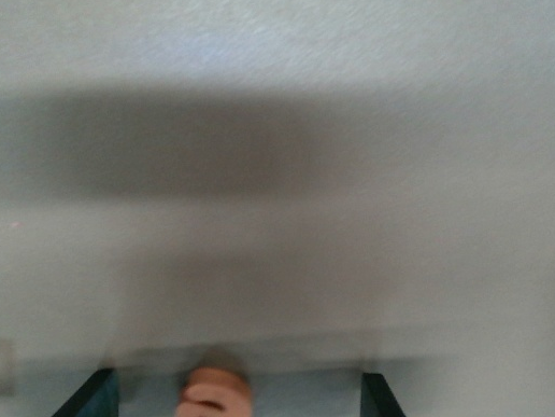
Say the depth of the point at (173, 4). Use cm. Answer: Roughly 11.0cm.
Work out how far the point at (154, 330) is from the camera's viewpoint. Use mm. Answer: Roughly 135mm.
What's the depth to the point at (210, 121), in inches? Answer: Roughly 4.6in.
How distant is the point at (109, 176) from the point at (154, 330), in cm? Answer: Roughly 5.2cm.
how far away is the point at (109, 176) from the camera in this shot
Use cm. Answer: Roughly 12.0cm.
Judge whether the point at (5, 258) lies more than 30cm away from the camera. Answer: No.
